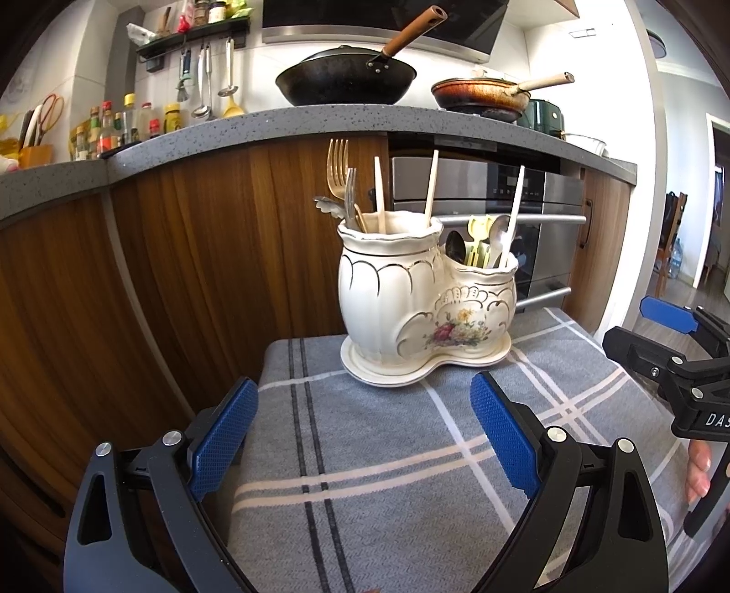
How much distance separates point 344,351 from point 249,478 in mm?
156

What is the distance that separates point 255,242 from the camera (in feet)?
1.336

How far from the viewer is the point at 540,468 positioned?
0.190 feet

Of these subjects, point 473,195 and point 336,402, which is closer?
point 336,402

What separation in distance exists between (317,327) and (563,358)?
1.329 feet

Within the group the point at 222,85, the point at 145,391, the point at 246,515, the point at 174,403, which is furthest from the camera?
the point at 222,85

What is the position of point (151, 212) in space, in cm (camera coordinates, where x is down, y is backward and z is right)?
(-13.7, -32.6, -33.1)

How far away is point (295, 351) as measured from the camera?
32.2cm

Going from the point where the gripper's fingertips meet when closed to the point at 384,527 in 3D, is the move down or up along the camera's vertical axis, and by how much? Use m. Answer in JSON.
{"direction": "down", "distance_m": 0.118}

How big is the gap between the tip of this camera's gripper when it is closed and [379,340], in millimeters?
98

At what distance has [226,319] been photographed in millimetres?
447

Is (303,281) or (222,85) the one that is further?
(222,85)

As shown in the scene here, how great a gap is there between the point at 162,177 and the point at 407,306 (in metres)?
0.398

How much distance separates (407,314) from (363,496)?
142mm

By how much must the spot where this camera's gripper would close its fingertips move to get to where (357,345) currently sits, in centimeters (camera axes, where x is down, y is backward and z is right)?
(0.4, -12.1, -0.6)

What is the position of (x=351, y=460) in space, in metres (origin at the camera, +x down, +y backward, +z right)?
(0.126, -0.197, -0.011)

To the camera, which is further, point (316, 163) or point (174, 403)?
point (174, 403)

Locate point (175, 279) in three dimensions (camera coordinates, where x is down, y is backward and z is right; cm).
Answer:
(-3.6, -38.7, -31.2)

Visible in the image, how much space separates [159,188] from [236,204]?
0.440 feet

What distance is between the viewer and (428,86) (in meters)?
0.839

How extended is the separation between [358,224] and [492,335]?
159 millimetres

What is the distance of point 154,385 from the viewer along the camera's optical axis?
38.9cm

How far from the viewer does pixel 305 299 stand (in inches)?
18.80

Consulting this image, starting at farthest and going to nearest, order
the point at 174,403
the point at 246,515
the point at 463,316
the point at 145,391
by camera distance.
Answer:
the point at 174,403 > the point at 145,391 > the point at 463,316 > the point at 246,515

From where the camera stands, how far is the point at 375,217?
0.251m

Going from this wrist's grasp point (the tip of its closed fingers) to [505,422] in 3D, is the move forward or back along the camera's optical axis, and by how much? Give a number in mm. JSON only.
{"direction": "back", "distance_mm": 51}

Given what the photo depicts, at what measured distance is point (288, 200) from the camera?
395 mm
